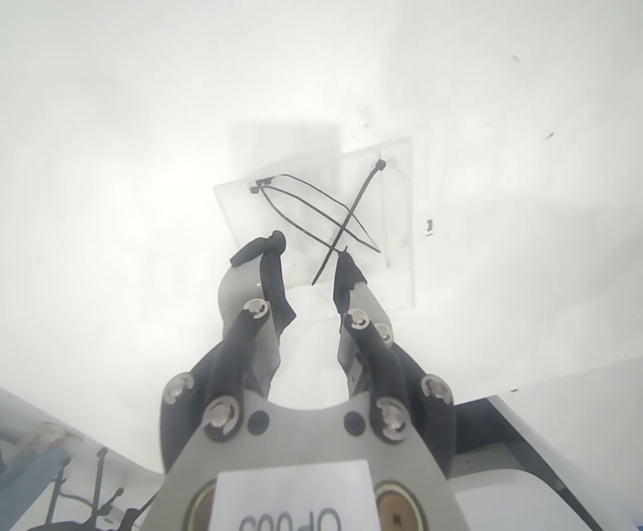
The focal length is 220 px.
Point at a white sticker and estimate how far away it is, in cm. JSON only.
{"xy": [327, 497], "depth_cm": 4.6}
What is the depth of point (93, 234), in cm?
16.7
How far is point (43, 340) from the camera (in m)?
0.218
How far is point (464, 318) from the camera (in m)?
0.189
